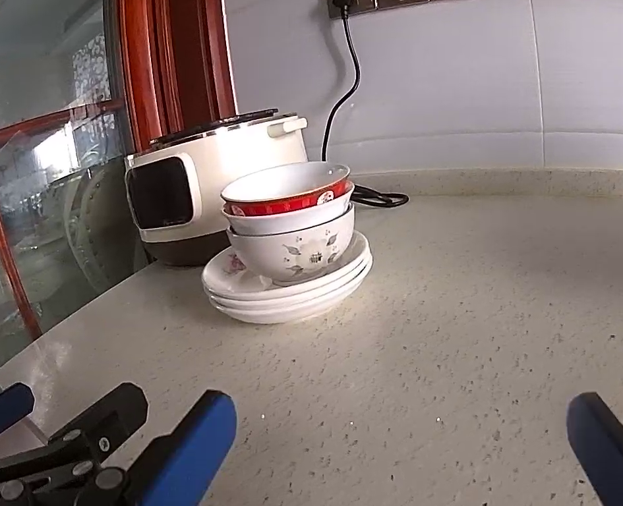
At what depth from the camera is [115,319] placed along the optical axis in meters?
0.42

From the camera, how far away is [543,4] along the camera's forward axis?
43.2 centimetres

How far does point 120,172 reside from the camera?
0.78m

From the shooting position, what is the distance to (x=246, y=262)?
1.098 feet

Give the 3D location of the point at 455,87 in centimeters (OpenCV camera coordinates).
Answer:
(20.3, -25.3, 54.8)

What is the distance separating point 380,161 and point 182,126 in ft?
1.46

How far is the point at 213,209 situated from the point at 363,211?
22.7 centimetres

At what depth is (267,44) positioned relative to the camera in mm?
692

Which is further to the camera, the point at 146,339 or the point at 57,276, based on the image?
the point at 57,276

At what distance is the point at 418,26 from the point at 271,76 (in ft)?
0.94

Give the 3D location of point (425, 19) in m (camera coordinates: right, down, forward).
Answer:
(0.152, -0.362, 0.531)

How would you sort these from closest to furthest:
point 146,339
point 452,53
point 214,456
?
1. point 214,456
2. point 146,339
3. point 452,53

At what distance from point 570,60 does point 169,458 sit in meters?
0.62

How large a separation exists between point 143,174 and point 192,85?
378mm

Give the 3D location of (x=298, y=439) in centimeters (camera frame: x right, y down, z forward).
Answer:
(-1.0, 9.8, 20.1)

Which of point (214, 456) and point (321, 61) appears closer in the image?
point (214, 456)

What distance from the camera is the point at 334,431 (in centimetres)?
19.9

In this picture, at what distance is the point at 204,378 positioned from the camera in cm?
27.5

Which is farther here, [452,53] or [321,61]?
[321,61]

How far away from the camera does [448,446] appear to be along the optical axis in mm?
170

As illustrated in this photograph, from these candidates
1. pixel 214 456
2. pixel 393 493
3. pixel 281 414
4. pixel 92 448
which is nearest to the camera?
pixel 214 456

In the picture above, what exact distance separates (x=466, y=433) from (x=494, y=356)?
0.07 metres

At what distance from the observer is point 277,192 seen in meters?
0.38
